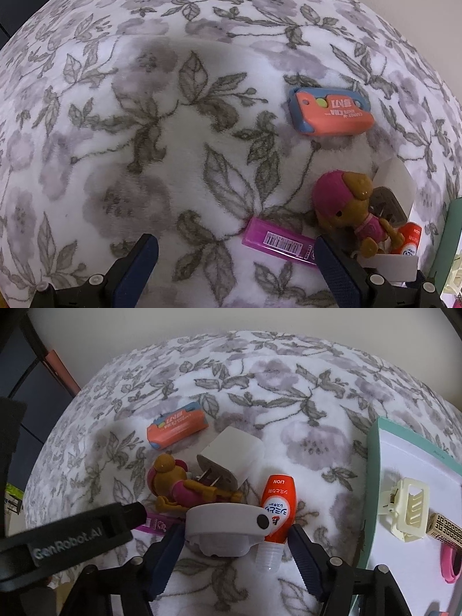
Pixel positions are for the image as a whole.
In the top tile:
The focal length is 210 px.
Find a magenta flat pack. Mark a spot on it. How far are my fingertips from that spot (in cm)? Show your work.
Where the fingertips would meet: at (234, 233), depth: about 13.1 cm
Magenta flat pack: at (278, 244), depth: about 12.8 cm
Forward = object depth - fingertip depth = 12.8 - 13.1 = -0.3 cm
Right of the fingertips: about 2.8 cm
Down from the fingertips: about 0.7 cm
Total distance = sqrt(forward^2 + right^2 + down^2) = sqrt((-0.3)^2 + 2.8^2 + 0.7^2) = 2.9 cm
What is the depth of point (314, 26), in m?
0.189
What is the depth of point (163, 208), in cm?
13.6
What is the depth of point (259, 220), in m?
0.132
